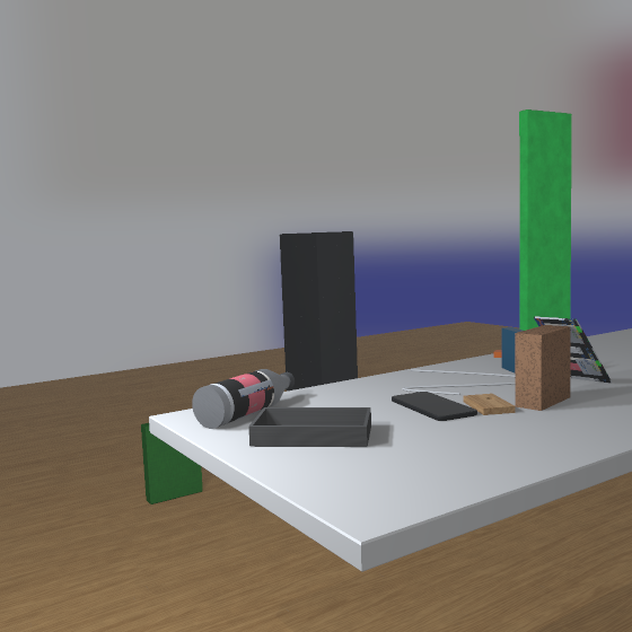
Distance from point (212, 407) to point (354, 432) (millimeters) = 240
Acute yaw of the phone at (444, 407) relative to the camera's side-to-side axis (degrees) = 67
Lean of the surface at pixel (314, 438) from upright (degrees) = 0
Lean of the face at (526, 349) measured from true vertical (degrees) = 0
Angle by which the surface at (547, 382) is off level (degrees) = 90
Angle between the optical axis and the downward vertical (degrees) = 83
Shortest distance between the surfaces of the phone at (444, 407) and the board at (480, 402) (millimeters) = 7
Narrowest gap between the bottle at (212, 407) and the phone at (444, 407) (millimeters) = 175
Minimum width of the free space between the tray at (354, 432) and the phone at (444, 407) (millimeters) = 100
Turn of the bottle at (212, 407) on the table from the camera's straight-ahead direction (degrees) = 33
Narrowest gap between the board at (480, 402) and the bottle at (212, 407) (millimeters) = 296
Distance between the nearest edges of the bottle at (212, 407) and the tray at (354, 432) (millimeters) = 37
